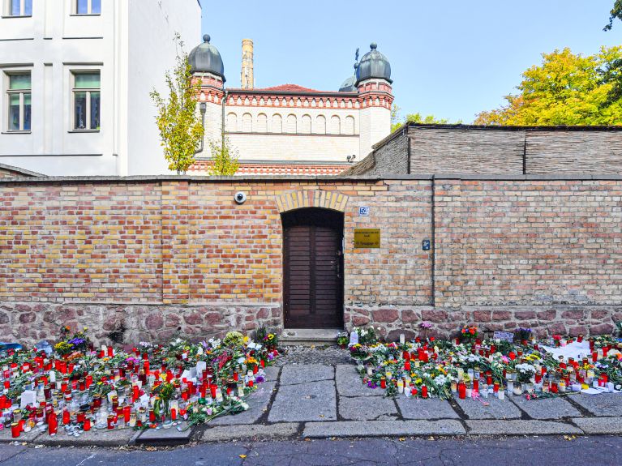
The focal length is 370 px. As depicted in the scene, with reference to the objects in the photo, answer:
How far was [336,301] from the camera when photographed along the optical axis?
7.21 m

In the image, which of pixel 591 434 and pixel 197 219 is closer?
pixel 591 434

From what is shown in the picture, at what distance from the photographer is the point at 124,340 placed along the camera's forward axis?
666 centimetres

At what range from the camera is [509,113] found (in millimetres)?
24031

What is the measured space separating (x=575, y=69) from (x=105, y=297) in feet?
80.7

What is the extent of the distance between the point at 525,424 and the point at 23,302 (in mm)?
8160

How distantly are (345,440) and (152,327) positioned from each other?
4.26 meters

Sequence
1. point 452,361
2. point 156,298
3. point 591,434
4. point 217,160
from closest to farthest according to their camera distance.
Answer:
point 591,434, point 452,361, point 156,298, point 217,160

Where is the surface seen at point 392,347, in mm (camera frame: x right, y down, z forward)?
(1374, 1918, 6223)

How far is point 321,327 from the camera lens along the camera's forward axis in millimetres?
7188

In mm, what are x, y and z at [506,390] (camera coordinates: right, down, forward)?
(2597, 2090, 4930)

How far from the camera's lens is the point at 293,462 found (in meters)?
3.52

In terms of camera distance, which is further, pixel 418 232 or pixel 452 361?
pixel 418 232

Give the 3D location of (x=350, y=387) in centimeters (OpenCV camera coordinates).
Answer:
(55, 214, 512)

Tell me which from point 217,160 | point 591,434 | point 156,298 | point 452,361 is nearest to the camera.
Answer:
point 591,434

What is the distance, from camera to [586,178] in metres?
6.61

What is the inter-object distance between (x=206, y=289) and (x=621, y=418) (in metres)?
6.05

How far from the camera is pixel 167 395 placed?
4.41m

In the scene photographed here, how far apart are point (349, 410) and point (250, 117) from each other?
67.9ft

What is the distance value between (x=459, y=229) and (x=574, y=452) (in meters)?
3.75

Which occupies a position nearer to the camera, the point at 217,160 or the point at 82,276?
the point at 82,276

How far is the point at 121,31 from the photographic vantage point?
12.5m

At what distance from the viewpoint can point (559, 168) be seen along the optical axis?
23.1ft
